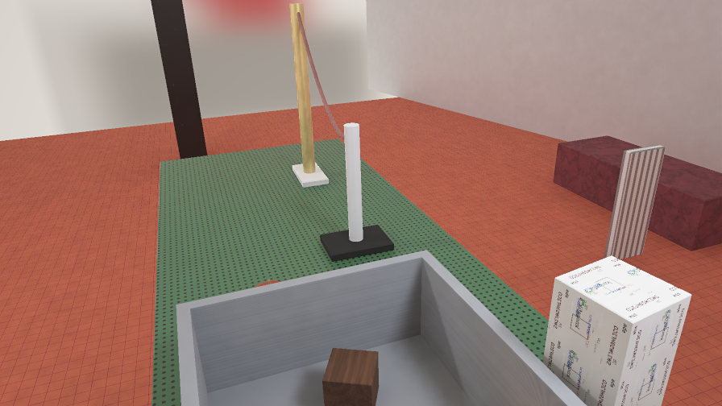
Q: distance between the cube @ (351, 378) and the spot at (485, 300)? 28.8 cm.
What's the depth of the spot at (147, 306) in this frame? 191.4 cm.
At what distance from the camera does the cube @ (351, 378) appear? 52.0 cm.
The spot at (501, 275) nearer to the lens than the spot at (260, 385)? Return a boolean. False
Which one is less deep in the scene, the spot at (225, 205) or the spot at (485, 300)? The spot at (485, 300).
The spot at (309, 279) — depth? 57.6 cm.
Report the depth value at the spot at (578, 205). 263.1 cm.
